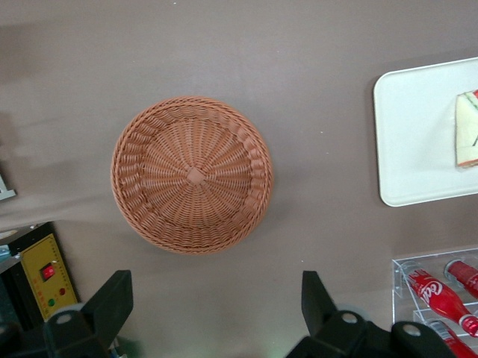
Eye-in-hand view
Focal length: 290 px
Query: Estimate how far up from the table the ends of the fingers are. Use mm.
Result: 424mm
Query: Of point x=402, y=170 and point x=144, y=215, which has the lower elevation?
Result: point x=402, y=170
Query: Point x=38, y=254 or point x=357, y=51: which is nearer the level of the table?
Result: point x=357, y=51
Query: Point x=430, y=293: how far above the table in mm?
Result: 103mm
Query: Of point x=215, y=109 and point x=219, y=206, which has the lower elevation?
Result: point x=219, y=206
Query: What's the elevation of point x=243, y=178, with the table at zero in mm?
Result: 16mm
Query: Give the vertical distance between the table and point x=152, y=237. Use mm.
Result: 57mm
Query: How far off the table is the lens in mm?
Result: 573mm
